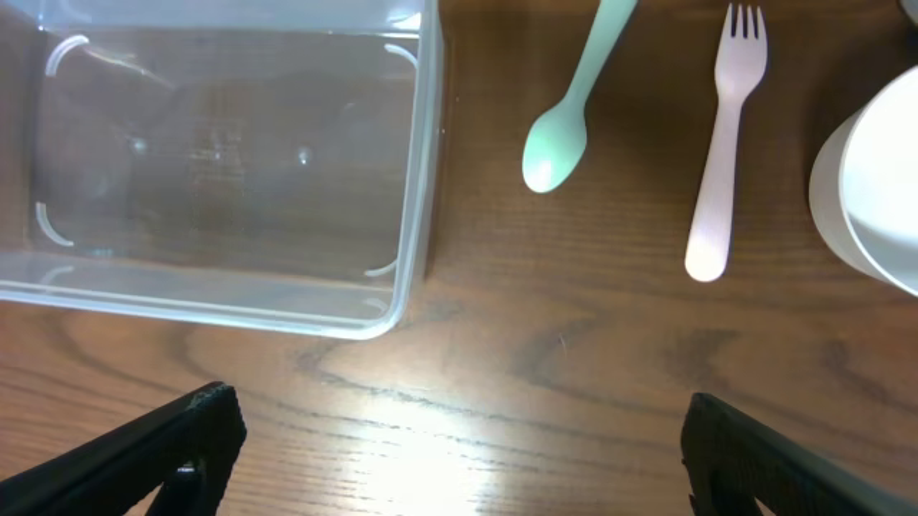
Question: Which of the image's two halves, left or right, should you print if you want the part of the container located at [221, 122] out of the print?
[A] left
[B] right
Answer: B

Question: To measure how far the green spoon located at [555, 142] is from the gripper, holding the tape's zero end at the green spoon located at [555, 142], which way would the tape run as seen from the camera, left or right?
[A] left
[B] right
Answer: A

